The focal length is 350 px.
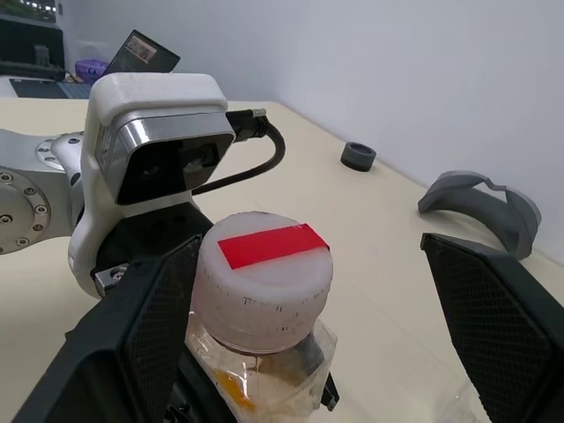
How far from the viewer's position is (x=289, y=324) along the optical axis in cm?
9.7

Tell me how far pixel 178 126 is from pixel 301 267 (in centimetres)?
6.3

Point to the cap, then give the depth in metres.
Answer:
(261, 280), 0.095 metres

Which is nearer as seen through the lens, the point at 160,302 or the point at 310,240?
the point at 160,302

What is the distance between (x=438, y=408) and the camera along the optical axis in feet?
0.915

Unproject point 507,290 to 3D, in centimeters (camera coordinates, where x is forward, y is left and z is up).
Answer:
(6.8, -4.5, -1.5)

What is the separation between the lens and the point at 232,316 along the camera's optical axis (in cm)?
9.6

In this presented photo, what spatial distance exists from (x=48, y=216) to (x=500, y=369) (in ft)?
0.711

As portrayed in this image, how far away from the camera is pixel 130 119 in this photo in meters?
0.111

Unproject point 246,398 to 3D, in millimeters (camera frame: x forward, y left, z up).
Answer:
(109, 9, -58)

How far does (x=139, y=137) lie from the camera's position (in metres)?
0.109

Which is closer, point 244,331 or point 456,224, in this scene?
point 244,331

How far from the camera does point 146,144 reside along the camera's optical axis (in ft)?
0.358

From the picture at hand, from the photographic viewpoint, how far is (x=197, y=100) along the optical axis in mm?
126

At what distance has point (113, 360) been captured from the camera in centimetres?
5.7

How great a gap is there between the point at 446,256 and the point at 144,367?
75 mm

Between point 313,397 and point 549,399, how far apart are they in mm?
75

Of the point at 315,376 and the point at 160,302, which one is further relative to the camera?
the point at 315,376
